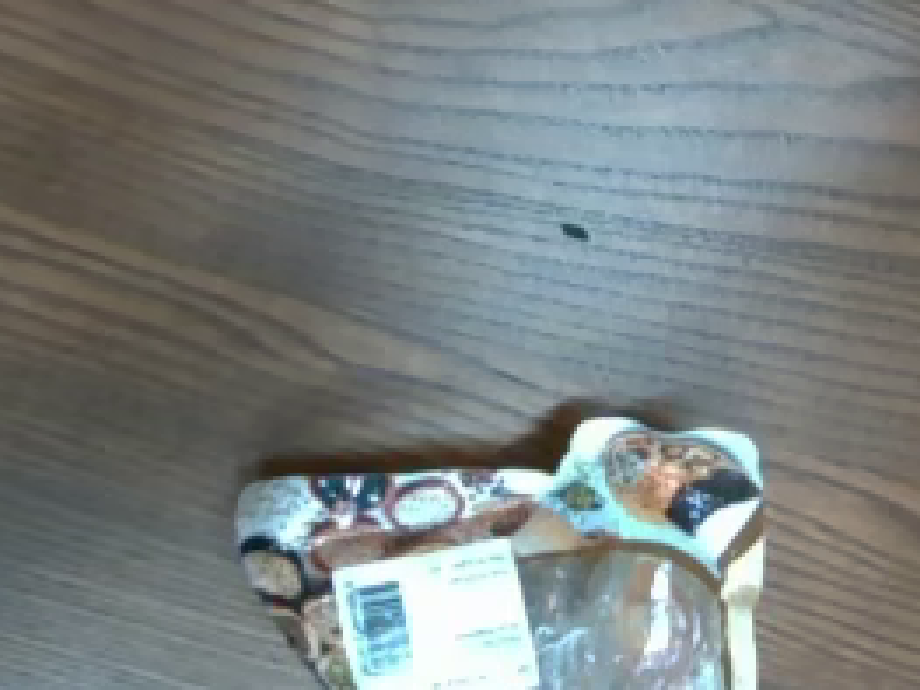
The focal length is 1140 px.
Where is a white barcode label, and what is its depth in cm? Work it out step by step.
Position in the image: (428, 607)
Edges: (349, 646), (524, 611)
Span in pixels = sqrt((524 - 349)^2 + (646 - 611)^2) = 178 px
True span ≈ 4.8 cm
Depth = focal length * true span / span in pixels = 1140 * 4.8 / 178 = 30.7 cm
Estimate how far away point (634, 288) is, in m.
0.34
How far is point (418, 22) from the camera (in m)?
0.32
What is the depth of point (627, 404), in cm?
34.4
